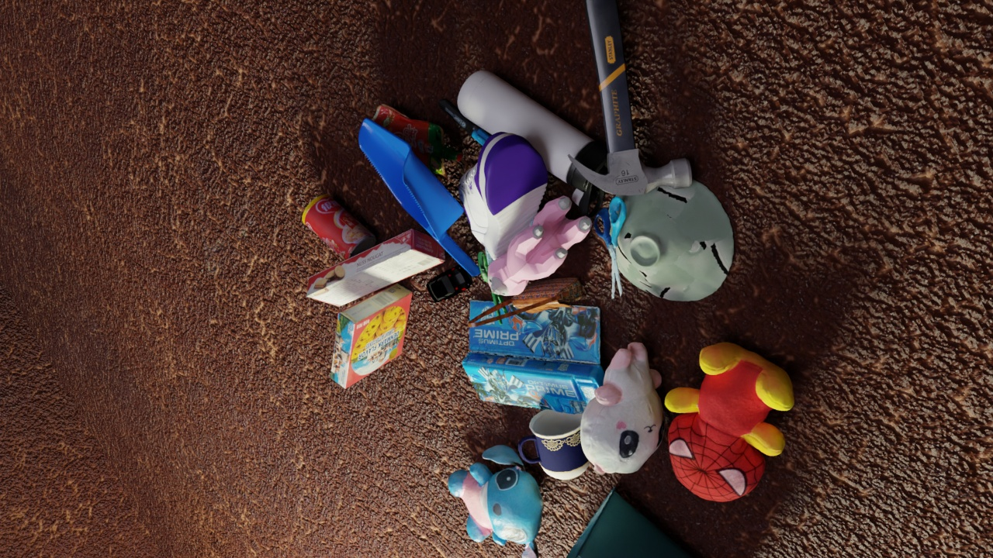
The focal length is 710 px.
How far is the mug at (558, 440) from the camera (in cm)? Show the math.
Edges: (517, 449), (582, 449)
Real span parallel to the image plane: about 9.9 cm
Span in pixels = 582 - 517 = 65 px
Depth = focal length * real span / span in pixels = 710 * 9.9 / 65 = 108.1 cm
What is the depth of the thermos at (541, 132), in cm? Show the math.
Edges: (464, 80), (604, 195)
Real span parallel to the image plane: about 23.9 cm
Span in pixels = sqrt((604 - 464)^2 + (195 - 80)^2) = 181 px
Depth = focal length * real span / span in pixels = 710 * 23.9 / 181 = 93.8 cm
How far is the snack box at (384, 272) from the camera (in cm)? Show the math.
Edges: (307, 297), (435, 241)
Real span parallel to the image plane: about 23.3 cm
Span in pixels = sqrt((435 - 307)^2 + (297 - 241)^2) = 140 px
Depth = focal length * real span / span in pixels = 710 * 23.3 / 140 = 118.2 cm
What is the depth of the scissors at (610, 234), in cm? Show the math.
Edges: (615, 196), (610, 296)
Real span parallel to the image plane: about 12.8 cm
Span in pixels = sqrt((615 - 610)^2 + (296 - 196)^2) = 100 px
Depth = focal length * real span / span in pixels = 710 * 12.8 / 100 = 90.9 cm
